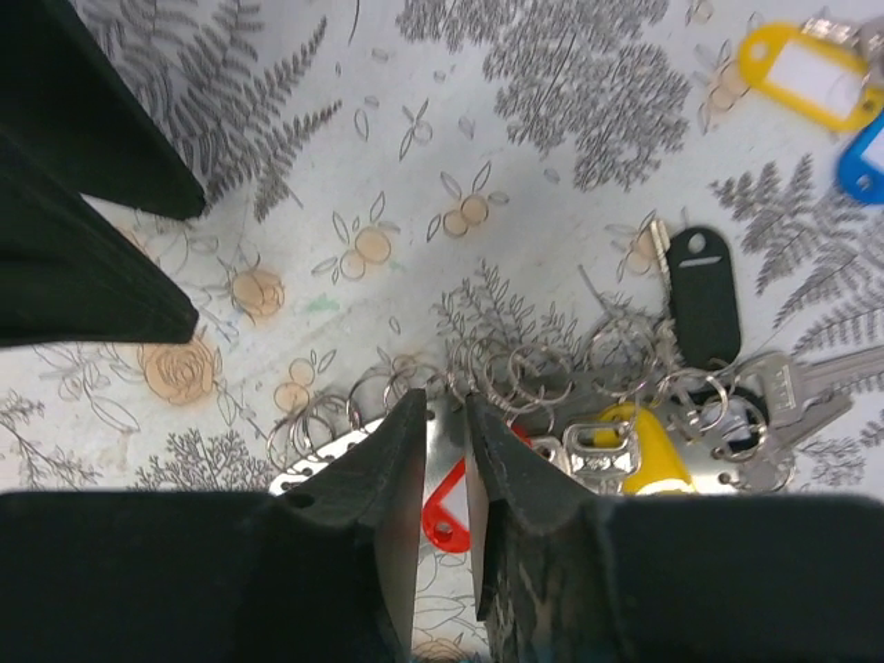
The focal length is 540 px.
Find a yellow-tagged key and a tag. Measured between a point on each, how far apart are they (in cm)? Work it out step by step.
Yellow-tagged key: pixel (660, 473), depth ≈ 17.2 cm
Tag: pixel (815, 76), depth ≈ 17.4 cm
Offset across the image ≈ 13.8 cm
Depth offset = 17.4 - 17.2 = 0.2 cm
Straight-line distance = √(offset across the image² + depth offset²) = √(13.8² + 0.2²) = 13.8 cm
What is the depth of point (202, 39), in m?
0.182
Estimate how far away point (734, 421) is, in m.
0.185
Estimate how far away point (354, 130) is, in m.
0.183
